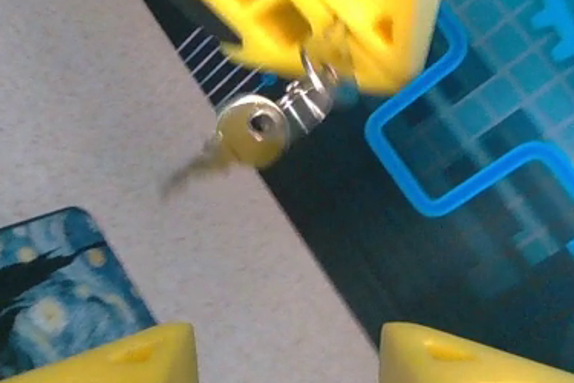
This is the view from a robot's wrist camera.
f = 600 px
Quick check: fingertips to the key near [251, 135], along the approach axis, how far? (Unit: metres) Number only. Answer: 0.040
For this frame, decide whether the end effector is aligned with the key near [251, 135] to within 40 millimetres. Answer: yep
